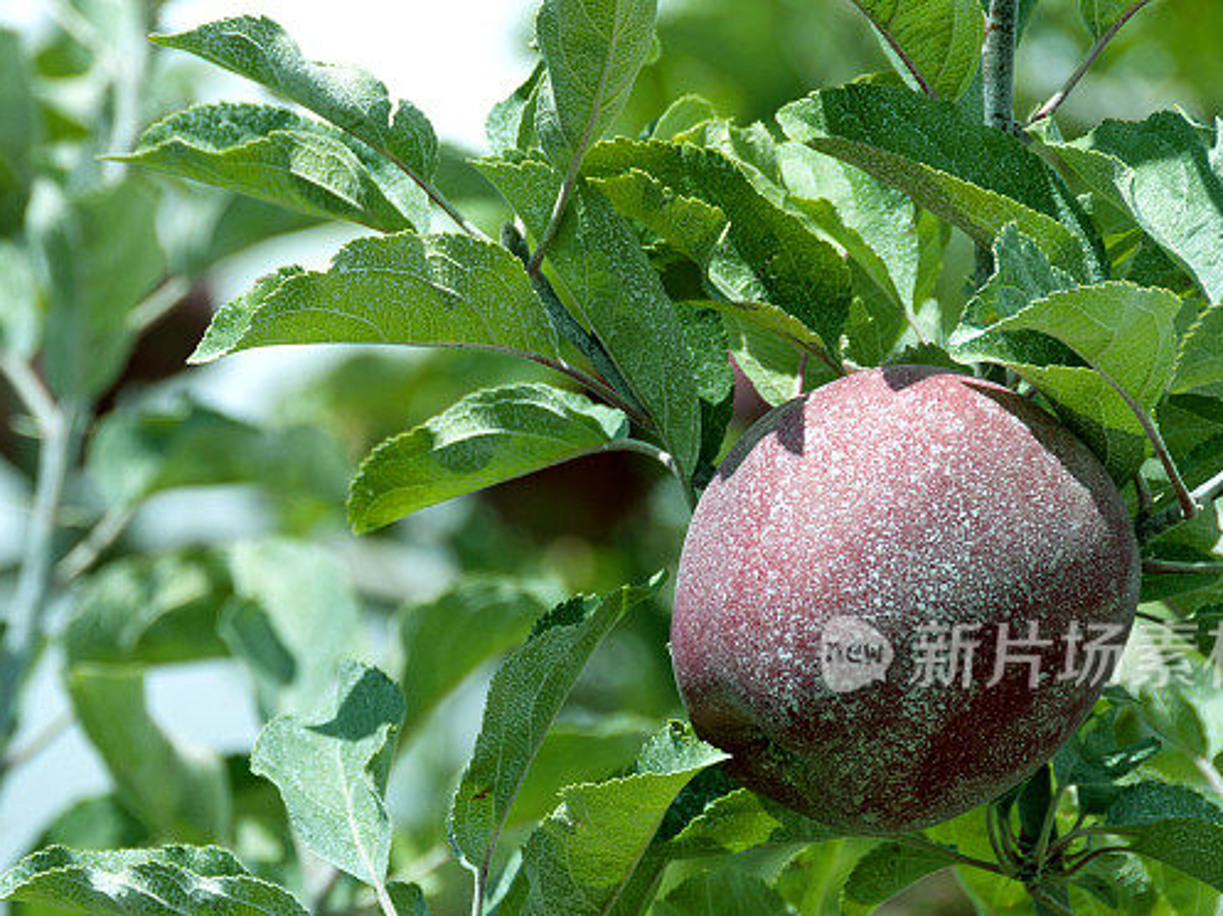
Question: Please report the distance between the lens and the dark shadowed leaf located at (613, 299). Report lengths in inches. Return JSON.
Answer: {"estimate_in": 19.4}

